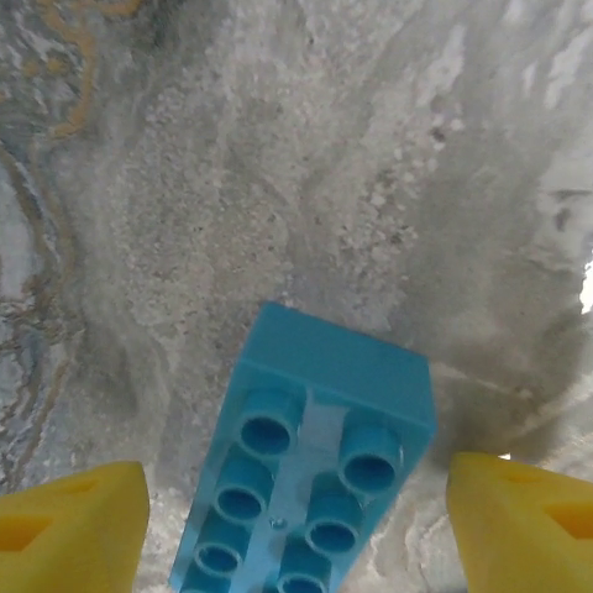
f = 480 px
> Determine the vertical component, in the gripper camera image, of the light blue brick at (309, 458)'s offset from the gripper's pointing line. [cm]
1.6cm up
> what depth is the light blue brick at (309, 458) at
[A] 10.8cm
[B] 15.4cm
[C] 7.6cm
[C] 7.6cm
